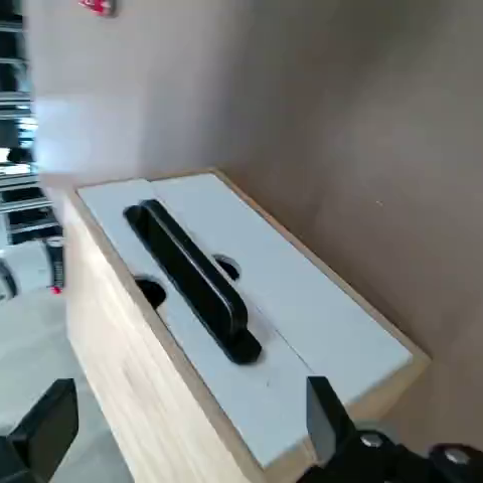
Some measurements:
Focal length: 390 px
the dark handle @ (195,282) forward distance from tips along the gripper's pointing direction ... 6.5 inches
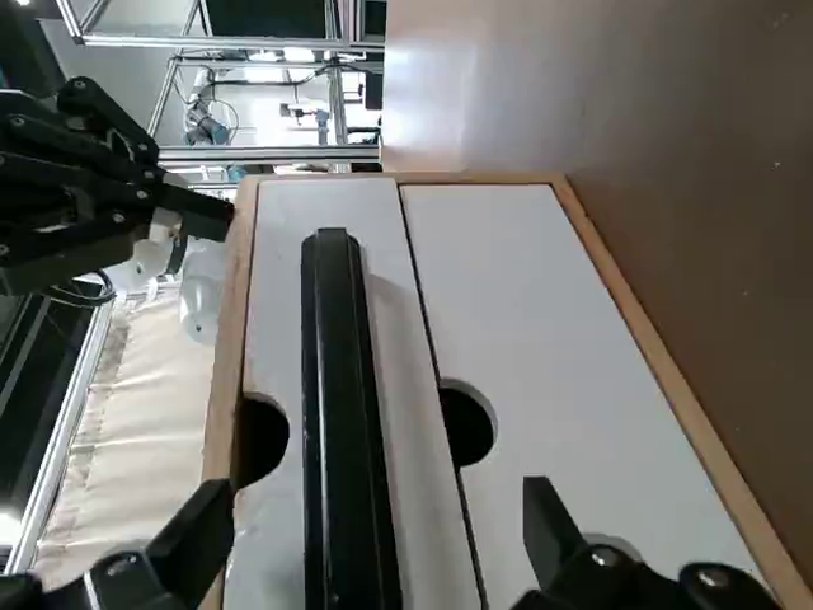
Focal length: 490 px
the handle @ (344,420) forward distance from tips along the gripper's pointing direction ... 0.4 inches
